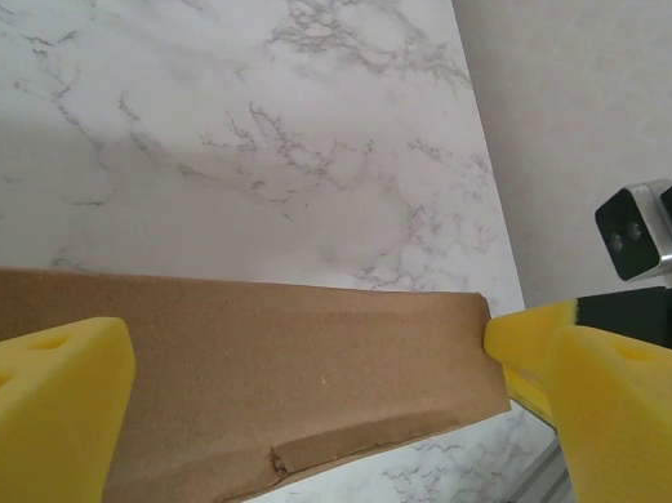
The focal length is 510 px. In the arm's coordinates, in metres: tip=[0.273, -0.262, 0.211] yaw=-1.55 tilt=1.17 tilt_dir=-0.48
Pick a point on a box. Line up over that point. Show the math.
Box: at (311, 374)
Spot straight below the gripper: (211, 361)
Error right in the picture ~ 0.034 m
Error up in the picture ~ -0.001 m
Picture right, in the arm's axes = (cos(yaw), sin(yaw)) = (cos(-1.55), sin(-1.55)) = (0.021, -1.000)
Picture up, in the arm's axes = (-sin(yaw), cos(yaw)) = (1.000, 0.021)
Move = error right * picture right + error up * picture up = 0.034 * (0.021, -1.000) + (-0.001) * (1.000, 0.021) = (0.000, -0.034) m
Target = tip + move = (0.273, -0.262) + (0.000, -0.034) = (0.273, -0.296) m
Length of the move = sqrt(0.000**2 + (-0.034)**2) = 0.034 m
Already lined up (within 0.02 m)? 0.034 >= 0.02, so no
